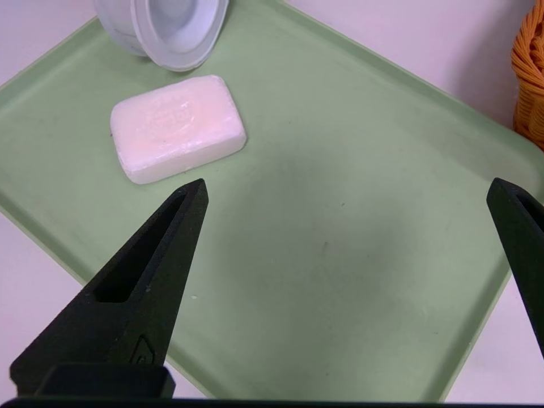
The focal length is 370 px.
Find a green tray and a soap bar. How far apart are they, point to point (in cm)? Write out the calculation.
Green tray: pixel (348, 278), depth ≈ 24.3 cm
Soap bar: pixel (177, 126), depth ≈ 25.1 cm
Difference across the image ≈ 15.5 cm
Depth difference = 25.1 - 24.3 = 0.8 cm
Straight-line distance = √(difference across the image² + depth difference²) = √(15.5² + 0.8²) = 15.5 cm
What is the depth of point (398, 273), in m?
0.245
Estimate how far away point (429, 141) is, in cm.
28.4
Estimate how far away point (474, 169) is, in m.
0.276
